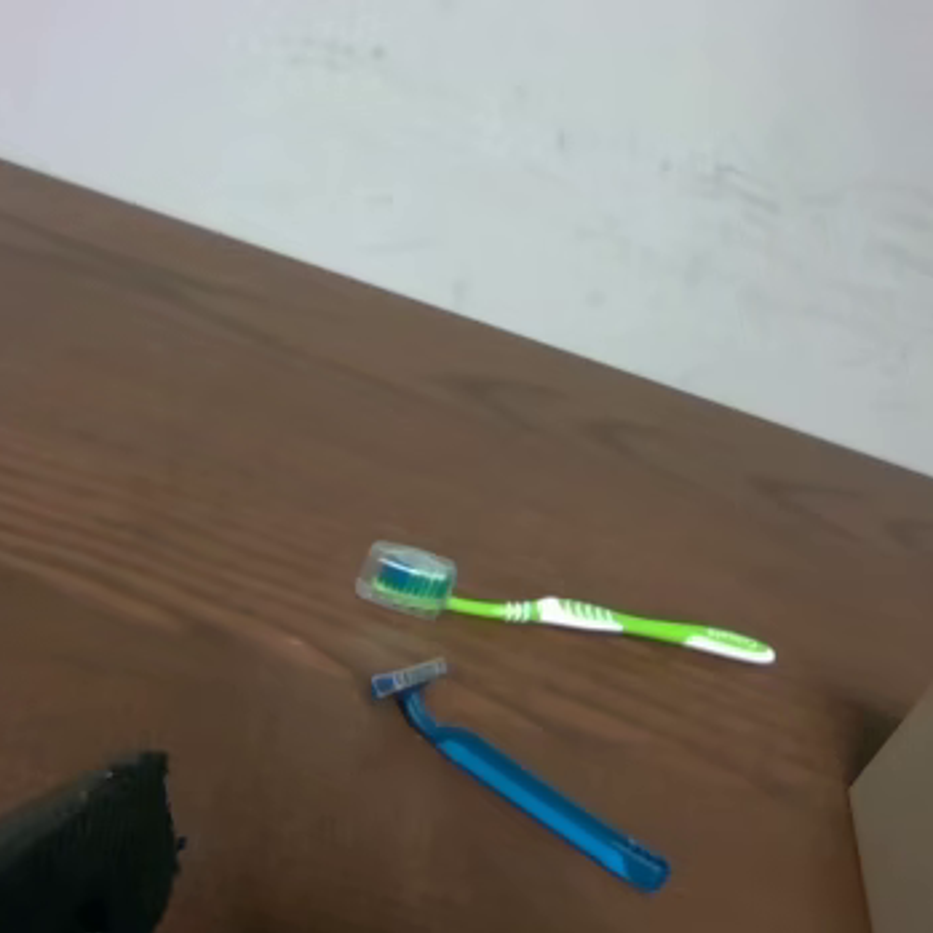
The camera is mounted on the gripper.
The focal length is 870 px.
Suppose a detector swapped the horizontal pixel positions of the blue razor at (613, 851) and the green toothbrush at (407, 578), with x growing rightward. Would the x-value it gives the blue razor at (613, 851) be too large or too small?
too small
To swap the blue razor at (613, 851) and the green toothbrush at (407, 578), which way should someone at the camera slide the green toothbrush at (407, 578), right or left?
right
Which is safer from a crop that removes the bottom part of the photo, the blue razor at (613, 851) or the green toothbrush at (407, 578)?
the green toothbrush
